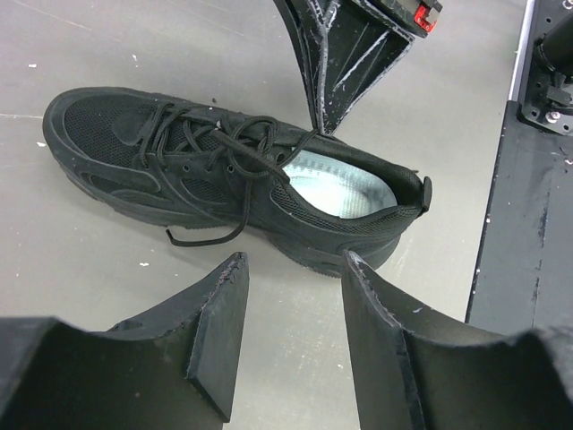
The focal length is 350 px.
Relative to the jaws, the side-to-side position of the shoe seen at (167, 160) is 7.9 cm to the left.
